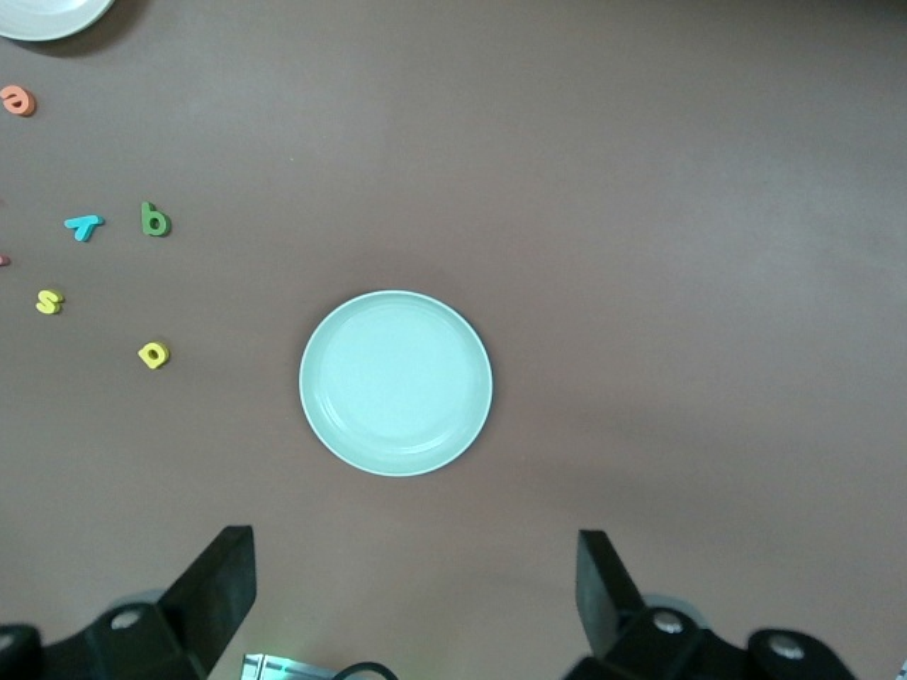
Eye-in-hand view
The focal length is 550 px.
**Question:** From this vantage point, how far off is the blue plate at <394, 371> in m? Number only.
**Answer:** 0.581

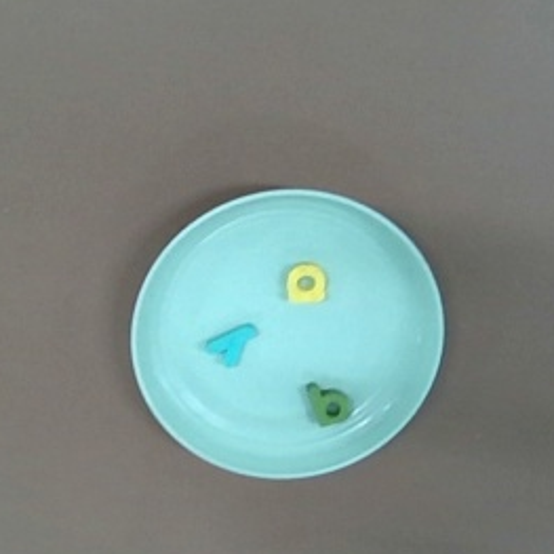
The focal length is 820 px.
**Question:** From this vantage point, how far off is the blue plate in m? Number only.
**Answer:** 0.538

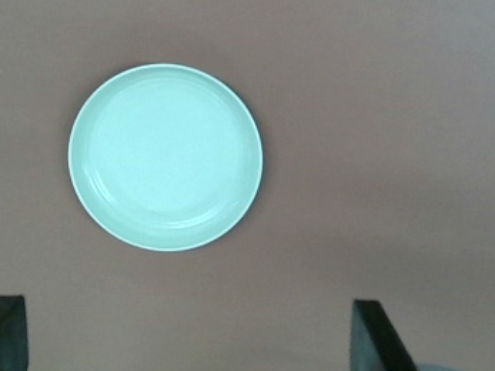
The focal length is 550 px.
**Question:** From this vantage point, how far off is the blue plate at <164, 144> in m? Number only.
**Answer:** 0.581

